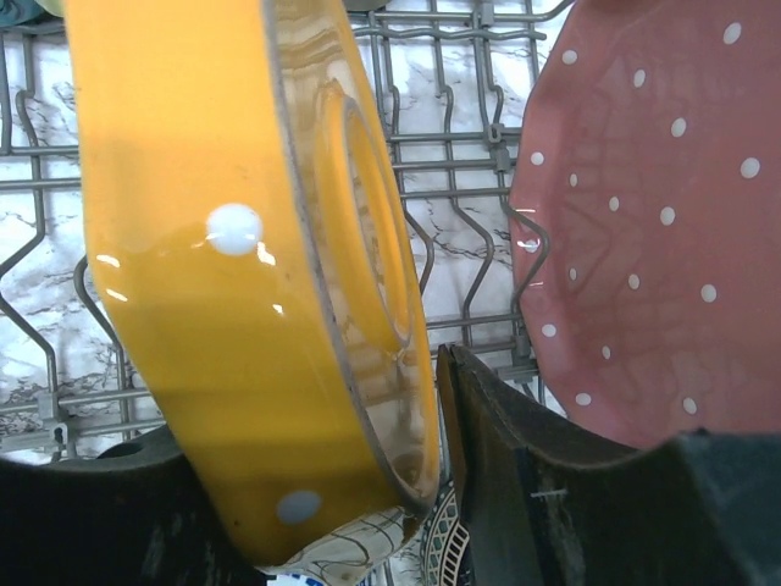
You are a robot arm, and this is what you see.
[request] From the fingertips, how far forward (along the gripper axis) is the scalloped pinkish-red plate at (649, 170)? Tell me briefly.
[reply] I'd say 7.4 cm.
[request] Lateral offset direction of the orange-yellow dotted plate at (248, 244) relative to the TCP: left or right? Tell me briefly.
[reply] My answer: left.
[request] Tell me whether the scalloped pinkish-red plate at (649, 170) is left or right of the end effector. Tell me briefly.
[reply] Right!
[request] Camera-to-orange-yellow dotted plate at (248, 244) range? Tell me briefly.
[reply] 6.2 cm from the camera.
